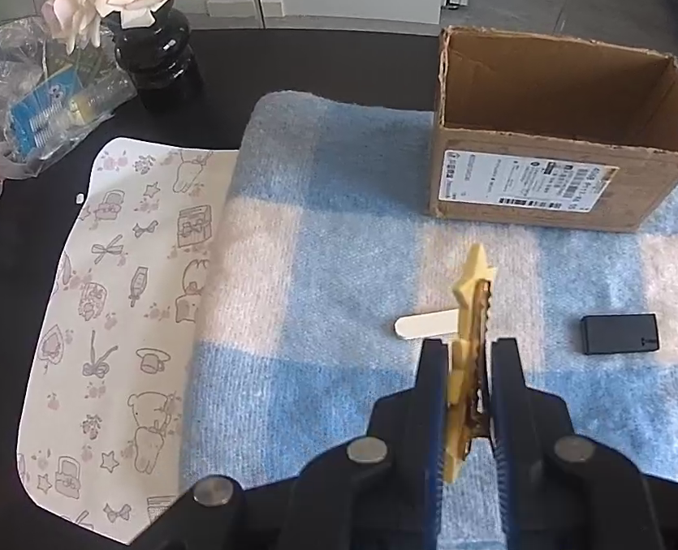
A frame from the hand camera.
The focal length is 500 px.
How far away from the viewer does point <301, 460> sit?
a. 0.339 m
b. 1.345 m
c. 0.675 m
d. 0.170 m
a. 0.339 m
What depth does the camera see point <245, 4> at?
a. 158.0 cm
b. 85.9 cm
a. 158.0 cm
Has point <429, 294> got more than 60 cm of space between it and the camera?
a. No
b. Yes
a. No
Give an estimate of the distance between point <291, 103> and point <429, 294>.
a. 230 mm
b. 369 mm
a. 230 mm
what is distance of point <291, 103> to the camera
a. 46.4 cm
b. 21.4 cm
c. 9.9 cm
a. 46.4 cm
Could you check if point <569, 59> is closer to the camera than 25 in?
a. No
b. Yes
b. Yes
